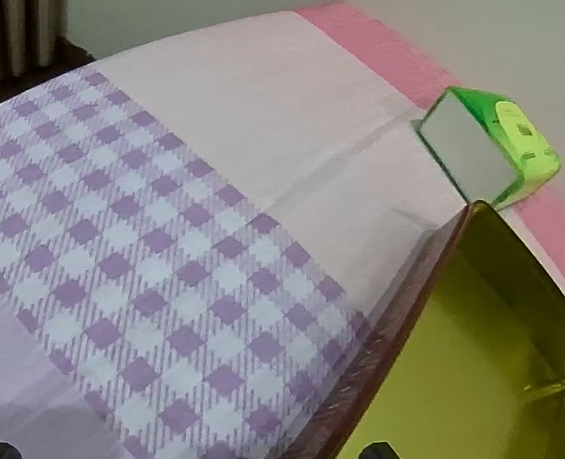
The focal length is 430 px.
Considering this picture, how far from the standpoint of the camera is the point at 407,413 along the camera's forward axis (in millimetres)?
210

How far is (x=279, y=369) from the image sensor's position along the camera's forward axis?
0.19 metres

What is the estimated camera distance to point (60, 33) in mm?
925

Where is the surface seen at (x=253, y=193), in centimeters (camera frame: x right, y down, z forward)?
(-1.6, -2.1, 25.1)

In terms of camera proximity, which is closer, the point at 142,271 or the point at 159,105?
the point at 142,271

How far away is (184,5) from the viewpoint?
69.3 cm

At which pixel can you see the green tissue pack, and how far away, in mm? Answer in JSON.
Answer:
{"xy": [517, 135], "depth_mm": 328}

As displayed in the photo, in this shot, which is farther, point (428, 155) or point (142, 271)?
point (428, 155)

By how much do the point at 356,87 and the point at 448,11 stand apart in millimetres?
225

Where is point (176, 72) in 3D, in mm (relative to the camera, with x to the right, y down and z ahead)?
(-71, -119, 294)

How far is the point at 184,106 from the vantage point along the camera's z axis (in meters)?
0.27

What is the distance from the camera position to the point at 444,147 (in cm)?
35.3

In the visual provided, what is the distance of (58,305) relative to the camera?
172mm

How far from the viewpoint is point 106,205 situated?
211 millimetres

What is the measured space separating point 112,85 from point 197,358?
0.19m

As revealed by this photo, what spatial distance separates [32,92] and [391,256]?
0.26 meters

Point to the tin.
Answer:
[559, 300]

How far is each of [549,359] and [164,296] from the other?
0.29 m

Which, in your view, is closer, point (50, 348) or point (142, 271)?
point (50, 348)

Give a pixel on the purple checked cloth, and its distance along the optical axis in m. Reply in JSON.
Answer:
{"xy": [138, 266], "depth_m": 0.198}
